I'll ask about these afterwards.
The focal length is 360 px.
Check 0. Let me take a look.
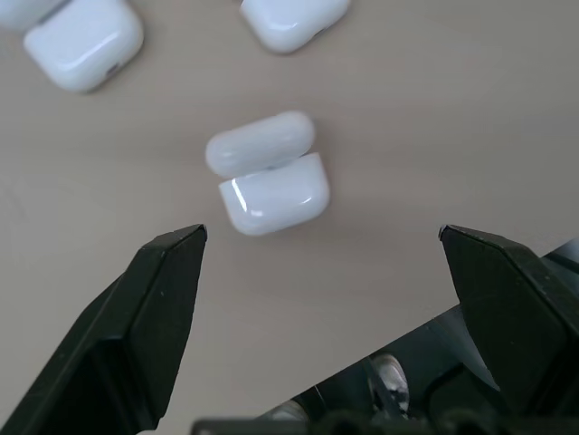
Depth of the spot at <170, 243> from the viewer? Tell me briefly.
Maybe 7.8 centimetres.
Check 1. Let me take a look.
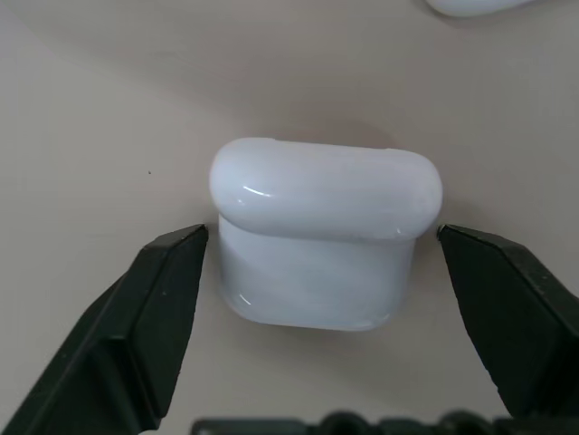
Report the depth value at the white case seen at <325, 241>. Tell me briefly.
Maybe 8.5 centimetres.
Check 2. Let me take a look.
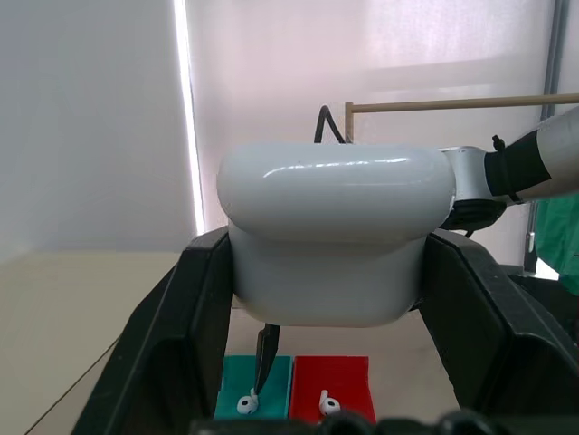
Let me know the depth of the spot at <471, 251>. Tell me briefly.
Roughly 7.7 centimetres.
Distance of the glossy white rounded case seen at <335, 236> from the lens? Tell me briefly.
Looks like 7.9 centimetres.
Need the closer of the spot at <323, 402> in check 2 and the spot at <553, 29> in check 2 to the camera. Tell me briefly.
Looks like the spot at <323, 402> in check 2.
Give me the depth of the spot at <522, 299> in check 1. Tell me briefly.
The spot at <522, 299> in check 1 sits about 6.7 centimetres away.
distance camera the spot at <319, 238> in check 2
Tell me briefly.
8.0 centimetres from the camera.
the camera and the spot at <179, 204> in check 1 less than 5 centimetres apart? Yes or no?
No.
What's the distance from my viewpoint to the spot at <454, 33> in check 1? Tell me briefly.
I'd say 8.9 centimetres.
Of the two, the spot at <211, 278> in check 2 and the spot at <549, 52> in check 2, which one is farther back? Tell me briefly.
I'd go with the spot at <549, 52> in check 2.
